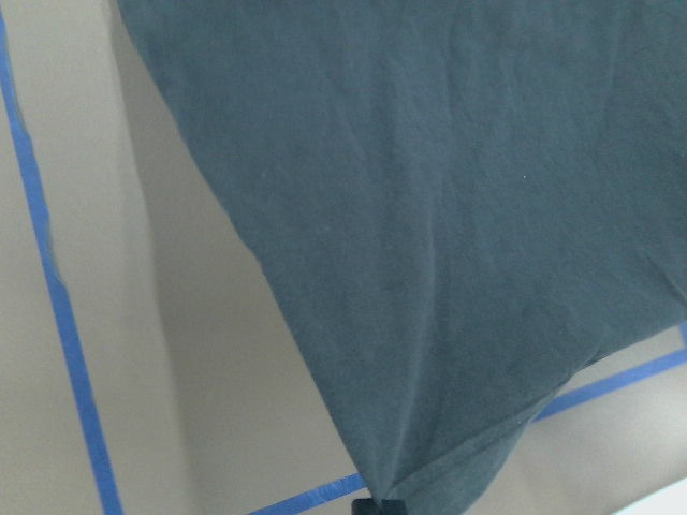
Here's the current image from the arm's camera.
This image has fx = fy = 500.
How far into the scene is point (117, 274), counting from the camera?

288 mm.

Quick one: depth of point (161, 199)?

298 mm.

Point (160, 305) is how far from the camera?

290 mm.

